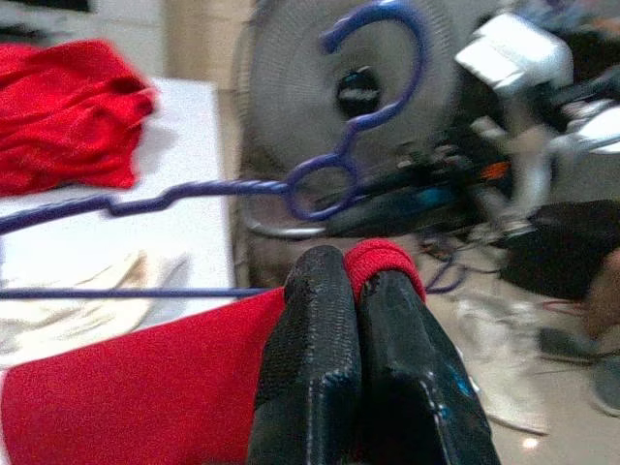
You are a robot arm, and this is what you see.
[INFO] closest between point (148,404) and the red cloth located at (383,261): The red cloth located at (383,261).
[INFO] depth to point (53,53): 0.47 m.
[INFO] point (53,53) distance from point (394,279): 0.56 m.
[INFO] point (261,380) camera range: 0.06 m.
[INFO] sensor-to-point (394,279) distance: 0.08 m.
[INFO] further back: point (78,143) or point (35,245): Point (78,143).
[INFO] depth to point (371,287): 0.07 m.
